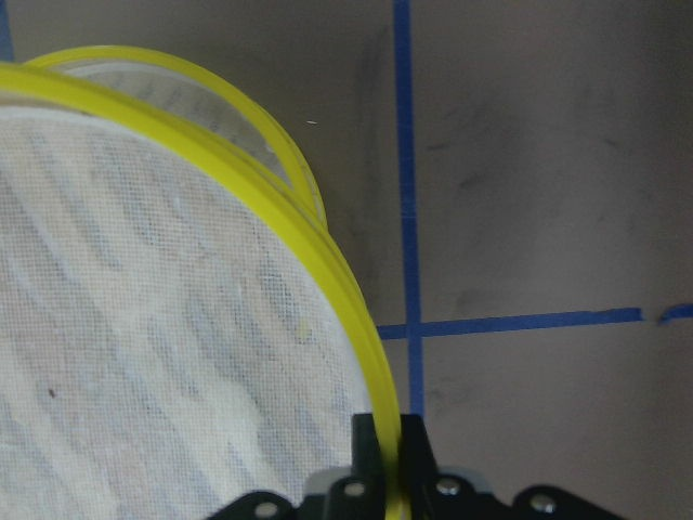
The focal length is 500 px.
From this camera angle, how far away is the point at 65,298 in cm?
15.8

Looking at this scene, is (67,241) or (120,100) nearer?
(120,100)

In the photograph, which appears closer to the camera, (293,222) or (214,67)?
(293,222)

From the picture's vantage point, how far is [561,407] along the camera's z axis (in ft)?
1.144

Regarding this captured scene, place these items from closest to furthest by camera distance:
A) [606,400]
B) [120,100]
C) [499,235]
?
[120,100] < [499,235] < [606,400]

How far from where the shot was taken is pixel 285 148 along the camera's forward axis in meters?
0.278

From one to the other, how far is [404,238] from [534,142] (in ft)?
0.333

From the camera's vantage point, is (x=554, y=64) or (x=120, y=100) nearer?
(x=120, y=100)

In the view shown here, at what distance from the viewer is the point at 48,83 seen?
0.115 meters

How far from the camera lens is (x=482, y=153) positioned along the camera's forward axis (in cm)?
31.7

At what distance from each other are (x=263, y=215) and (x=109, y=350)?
0.080m

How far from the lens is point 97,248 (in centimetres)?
15.5

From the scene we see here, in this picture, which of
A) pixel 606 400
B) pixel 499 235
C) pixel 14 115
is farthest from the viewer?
pixel 606 400

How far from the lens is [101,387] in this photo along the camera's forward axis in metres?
0.163

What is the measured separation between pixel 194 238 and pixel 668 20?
31.6cm

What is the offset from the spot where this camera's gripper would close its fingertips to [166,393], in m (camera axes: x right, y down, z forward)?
(-0.072, -0.015, 0.005)

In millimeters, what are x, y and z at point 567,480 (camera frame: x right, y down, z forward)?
(155, 161, 359)

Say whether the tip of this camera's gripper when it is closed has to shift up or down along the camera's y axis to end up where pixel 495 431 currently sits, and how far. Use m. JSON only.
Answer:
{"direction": "down", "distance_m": 0.063}

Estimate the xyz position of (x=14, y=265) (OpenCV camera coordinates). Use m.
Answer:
(-0.105, 0.003, 0.155)

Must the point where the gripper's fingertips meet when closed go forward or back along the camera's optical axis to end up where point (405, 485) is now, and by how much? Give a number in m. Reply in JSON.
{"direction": "back", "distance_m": 0.022}

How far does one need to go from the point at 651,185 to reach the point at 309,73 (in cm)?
22.9

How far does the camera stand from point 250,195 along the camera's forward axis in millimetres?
120

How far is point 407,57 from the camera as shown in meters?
0.306

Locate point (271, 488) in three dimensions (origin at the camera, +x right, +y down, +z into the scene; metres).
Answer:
(-0.028, 0.079, 0.170)

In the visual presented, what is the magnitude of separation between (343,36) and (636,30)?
0.586 ft

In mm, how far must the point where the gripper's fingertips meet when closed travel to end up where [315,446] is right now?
24

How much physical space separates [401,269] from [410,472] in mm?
211
